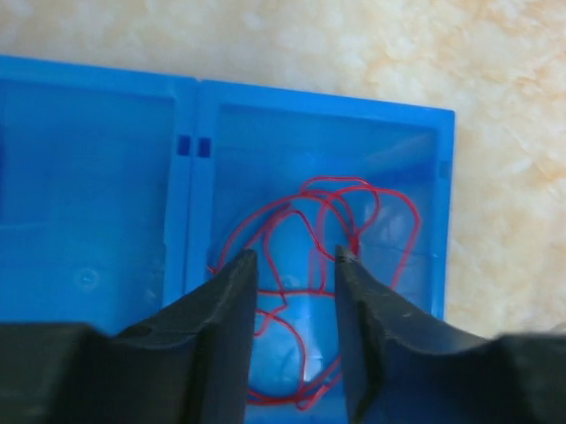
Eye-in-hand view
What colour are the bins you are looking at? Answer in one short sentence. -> The bins are blue.
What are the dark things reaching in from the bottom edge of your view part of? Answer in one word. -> Gripper
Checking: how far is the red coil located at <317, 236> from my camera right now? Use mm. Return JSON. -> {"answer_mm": 332}
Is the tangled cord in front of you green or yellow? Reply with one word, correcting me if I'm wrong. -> Red
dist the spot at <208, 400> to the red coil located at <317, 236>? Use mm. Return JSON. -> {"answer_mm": 266}
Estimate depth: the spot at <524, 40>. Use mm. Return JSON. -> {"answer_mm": 375}
